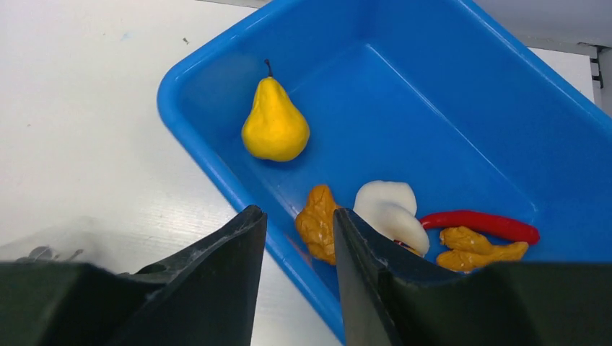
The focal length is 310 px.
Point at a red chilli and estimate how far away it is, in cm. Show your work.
Pixel: (500, 226)
Edges: (425, 216), (538, 232)
Size in pixels = sqrt((538 - 425)^2 + (232 - 216)^2) = 114 px
Actual size ≈ 12.4 cm
Depth = focal length * actual size / size in pixels = 310 * 12.4 / 114 = 33.7 cm
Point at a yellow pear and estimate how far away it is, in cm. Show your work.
Pixel: (275, 129)
Edges: (253, 105), (307, 124)
Size in pixels = sqrt((307 - 253)^2 + (124 - 105)^2) = 57 px
Actual size ≈ 6.3 cm
Depth = focal length * actual size / size in pixels = 310 * 6.3 / 57 = 34.3 cm
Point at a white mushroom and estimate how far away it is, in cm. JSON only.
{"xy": [385, 200], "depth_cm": 35.4}
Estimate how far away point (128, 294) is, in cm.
3.9
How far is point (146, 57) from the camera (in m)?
0.419
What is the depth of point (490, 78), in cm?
32.8
